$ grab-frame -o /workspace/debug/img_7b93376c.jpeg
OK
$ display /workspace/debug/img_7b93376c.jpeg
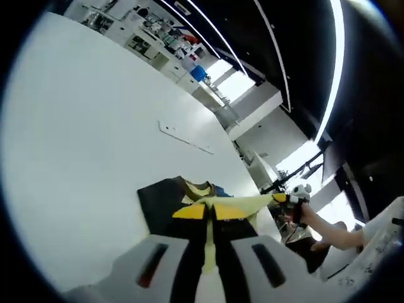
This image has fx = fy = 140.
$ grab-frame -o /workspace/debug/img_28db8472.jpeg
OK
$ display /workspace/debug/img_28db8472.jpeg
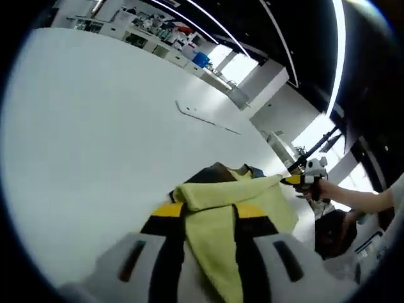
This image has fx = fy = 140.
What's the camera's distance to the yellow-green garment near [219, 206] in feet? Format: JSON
{"estimate_ft": 0.6}

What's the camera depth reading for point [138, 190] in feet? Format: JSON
{"estimate_ft": 0.4}

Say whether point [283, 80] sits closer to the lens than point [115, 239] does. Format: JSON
{"estimate": false}

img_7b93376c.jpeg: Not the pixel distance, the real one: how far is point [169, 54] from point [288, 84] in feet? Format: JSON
{"estimate_ft": 11.3}

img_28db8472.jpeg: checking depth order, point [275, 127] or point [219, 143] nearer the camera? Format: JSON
{"estimate": "point [219, 143]"}

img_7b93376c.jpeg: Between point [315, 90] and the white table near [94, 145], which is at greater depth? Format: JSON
{"estimate": "point [315, 90]"}

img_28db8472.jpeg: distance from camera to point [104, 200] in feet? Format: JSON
{"estimate_ft": 0.3}

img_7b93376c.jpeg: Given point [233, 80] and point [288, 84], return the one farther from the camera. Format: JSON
{"estimate": "point [233, 80]"}

